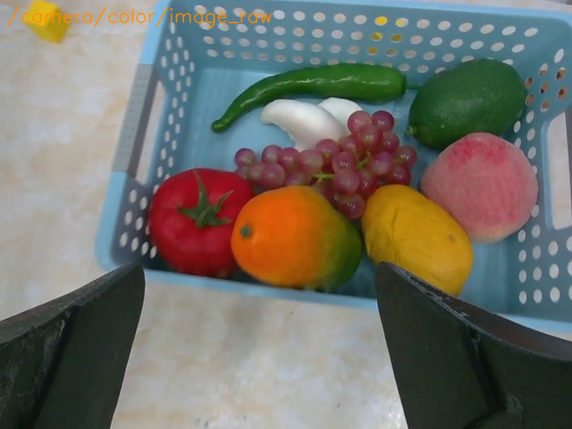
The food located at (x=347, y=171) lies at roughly 11 in from the camera.
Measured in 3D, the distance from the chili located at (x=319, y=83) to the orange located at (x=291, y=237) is 7 in.
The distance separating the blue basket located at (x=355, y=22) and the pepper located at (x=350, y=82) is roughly 2 in.
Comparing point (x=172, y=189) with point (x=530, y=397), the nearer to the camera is point (x=530, y=397).
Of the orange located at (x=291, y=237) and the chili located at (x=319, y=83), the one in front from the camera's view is the orange.
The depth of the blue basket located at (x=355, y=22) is 11 in.
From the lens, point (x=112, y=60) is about 14 in away.
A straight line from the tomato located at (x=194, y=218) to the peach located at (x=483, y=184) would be 7 in long.
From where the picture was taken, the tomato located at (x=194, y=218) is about 10 in away.
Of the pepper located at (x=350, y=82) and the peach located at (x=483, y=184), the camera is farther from the pepper.
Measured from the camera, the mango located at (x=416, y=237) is 10 in away.
